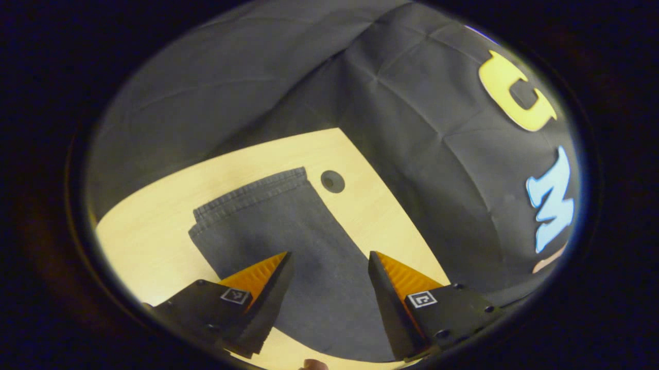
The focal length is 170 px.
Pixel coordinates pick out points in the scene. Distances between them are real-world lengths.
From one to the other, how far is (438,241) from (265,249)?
0.670m

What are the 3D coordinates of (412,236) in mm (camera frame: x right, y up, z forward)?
(245, -164, 428)

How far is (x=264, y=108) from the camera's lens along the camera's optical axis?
83.7cm

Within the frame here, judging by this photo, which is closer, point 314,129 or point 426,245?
point 426,245

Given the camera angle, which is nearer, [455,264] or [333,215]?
[333,215]

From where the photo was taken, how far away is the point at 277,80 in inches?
27.04

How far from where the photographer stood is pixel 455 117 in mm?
405

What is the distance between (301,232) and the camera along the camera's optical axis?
28.2cm

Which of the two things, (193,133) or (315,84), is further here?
(315,84)

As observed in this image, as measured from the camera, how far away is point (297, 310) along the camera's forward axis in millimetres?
200

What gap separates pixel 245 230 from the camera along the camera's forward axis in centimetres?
23.6

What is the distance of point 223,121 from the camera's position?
2.339 feet

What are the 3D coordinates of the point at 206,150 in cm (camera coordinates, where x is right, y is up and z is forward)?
(-77.0, 26.2, 79.3)

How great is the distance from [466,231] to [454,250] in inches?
4.56

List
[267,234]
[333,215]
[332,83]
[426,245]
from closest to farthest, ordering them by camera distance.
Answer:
[267,234] < [333,215] < [426,245] < [332,83]

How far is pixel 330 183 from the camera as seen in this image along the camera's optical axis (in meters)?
0.387

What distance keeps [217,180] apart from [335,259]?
283 mm

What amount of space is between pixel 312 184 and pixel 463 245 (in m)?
0.656

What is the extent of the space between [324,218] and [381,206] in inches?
7.37

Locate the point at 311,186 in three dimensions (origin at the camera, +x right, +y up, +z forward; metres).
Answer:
(-0.038, 0.004, 0.348)

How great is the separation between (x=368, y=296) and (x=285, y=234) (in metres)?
0.227

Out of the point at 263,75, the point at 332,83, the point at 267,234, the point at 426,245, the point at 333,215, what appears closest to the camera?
the point at 267,234

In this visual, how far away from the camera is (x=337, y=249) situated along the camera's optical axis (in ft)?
0.969
